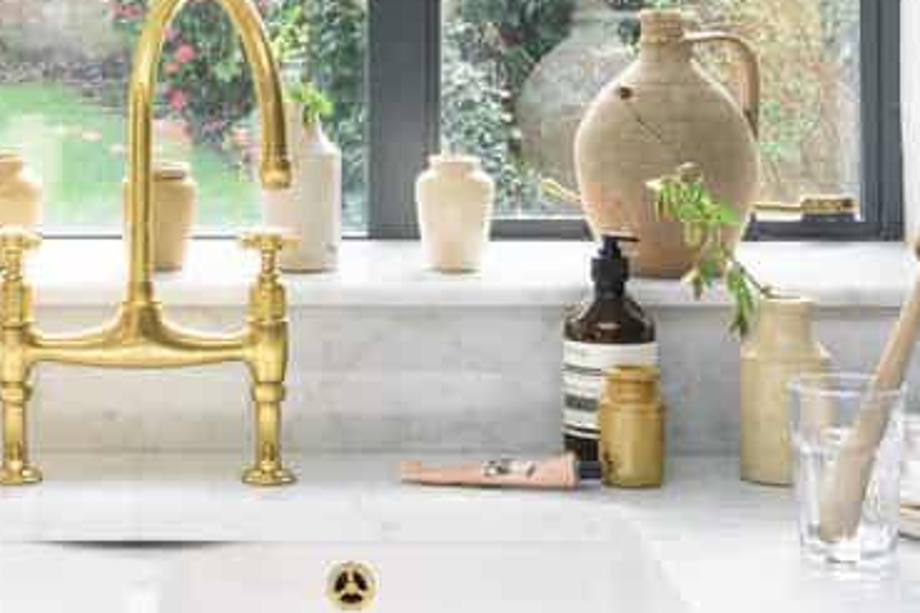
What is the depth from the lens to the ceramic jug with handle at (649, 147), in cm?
214.6
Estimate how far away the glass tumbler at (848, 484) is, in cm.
172.8
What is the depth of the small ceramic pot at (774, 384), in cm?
204.3
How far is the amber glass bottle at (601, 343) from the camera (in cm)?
204.7
